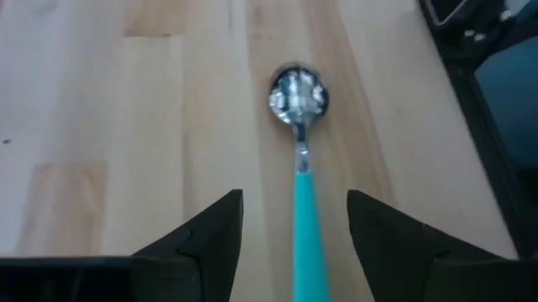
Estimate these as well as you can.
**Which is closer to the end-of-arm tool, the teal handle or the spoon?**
The hand is nearer to either the teal handle or the spoon, and that one is the teal handle.

